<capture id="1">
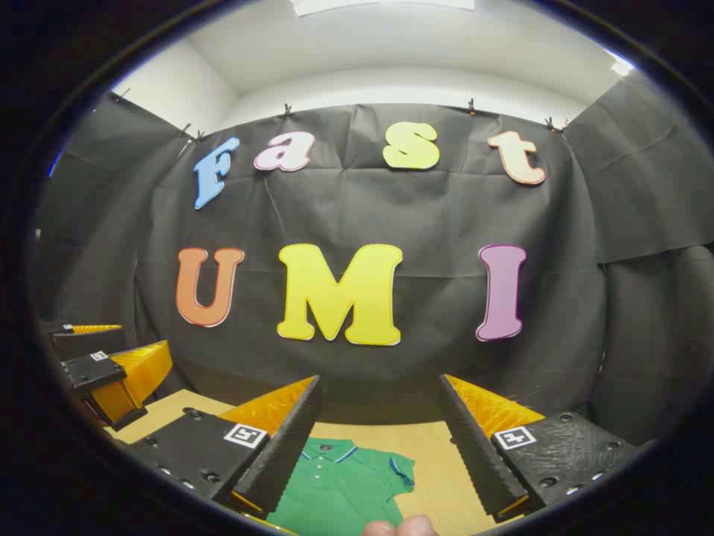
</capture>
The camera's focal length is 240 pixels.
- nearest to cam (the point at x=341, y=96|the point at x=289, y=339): The point at x=289, y=339
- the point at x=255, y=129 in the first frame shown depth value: 92 cm
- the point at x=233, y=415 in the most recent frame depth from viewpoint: 8 cm
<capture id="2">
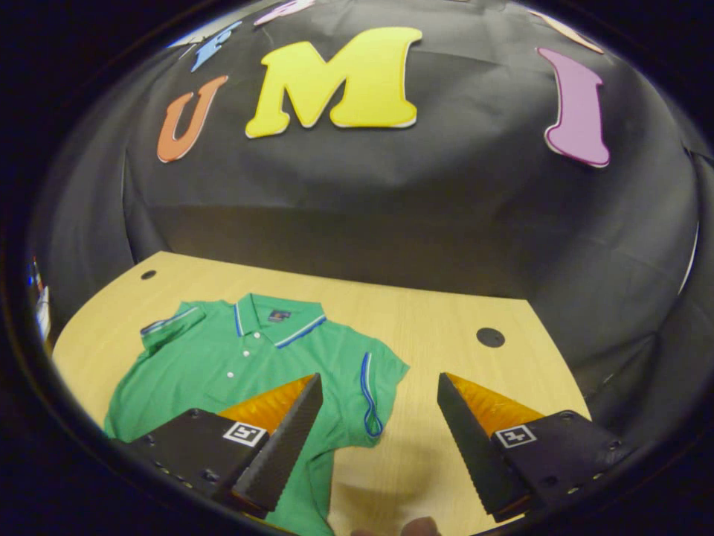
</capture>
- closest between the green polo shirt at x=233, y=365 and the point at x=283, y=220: The green polo shirt at x=233, y=365
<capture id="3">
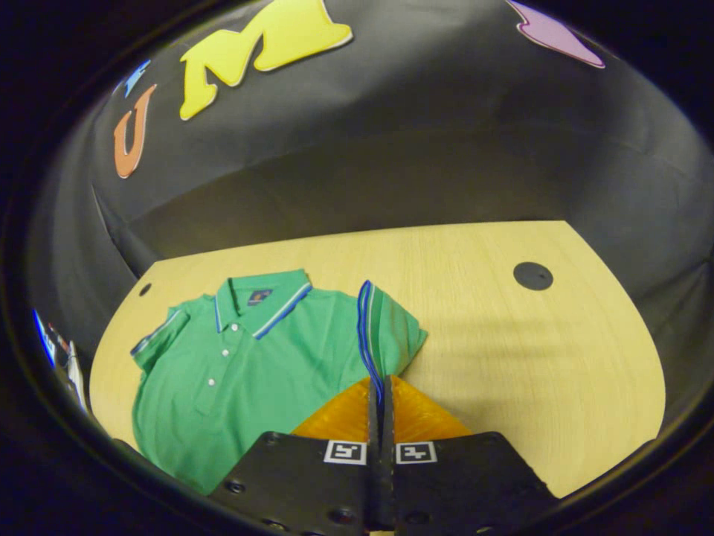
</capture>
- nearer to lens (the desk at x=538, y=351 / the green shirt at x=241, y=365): The desk
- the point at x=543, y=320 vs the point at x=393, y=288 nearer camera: The point at x=543, y=320
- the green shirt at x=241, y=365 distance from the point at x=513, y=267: 36 cm
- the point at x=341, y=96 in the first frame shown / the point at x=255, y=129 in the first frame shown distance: 48 cm
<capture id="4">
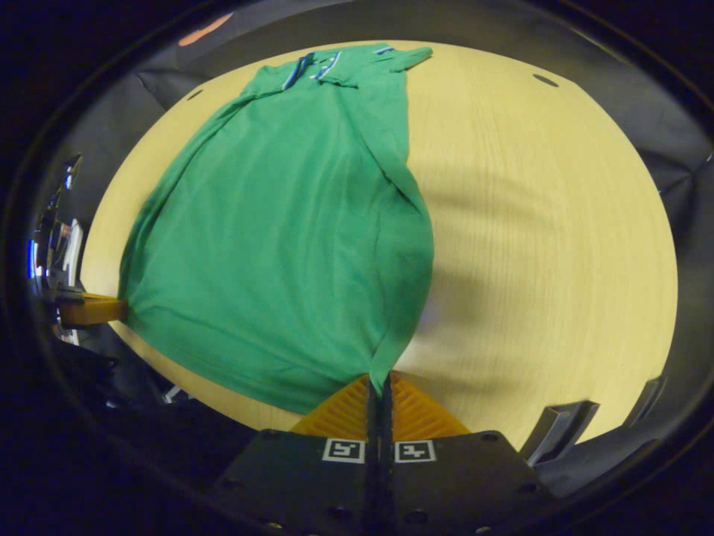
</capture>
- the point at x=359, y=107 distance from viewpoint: 18 cm
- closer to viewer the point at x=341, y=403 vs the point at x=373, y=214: The point at x=341, y=403
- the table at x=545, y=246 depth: 13 cm
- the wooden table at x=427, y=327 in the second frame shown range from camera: 39 cm
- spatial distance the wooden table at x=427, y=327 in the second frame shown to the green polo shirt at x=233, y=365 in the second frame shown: 32 cm
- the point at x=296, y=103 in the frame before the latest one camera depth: 23 cm
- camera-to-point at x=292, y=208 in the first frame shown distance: 73 cm
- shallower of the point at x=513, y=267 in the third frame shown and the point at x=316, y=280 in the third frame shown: The point at x=513, y=267 in the third frame shown
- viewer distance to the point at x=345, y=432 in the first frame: 57 cm
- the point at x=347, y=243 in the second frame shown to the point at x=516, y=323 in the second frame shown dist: 39 cm
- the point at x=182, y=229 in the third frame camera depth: 46 cm
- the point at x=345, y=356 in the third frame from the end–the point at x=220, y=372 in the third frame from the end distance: 19 cm
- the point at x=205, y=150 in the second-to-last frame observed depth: 30 cm
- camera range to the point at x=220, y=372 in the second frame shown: 27 cm
